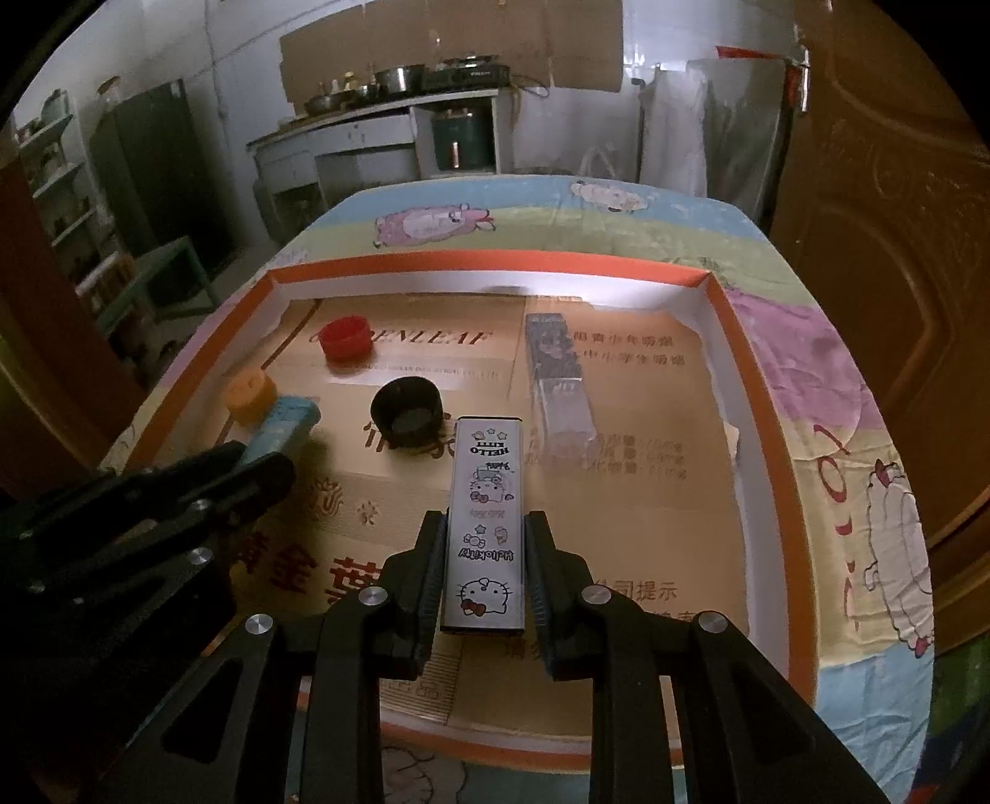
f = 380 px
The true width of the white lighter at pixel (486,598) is 23 millimetres.
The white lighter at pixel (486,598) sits 106 millimetres from the camera.
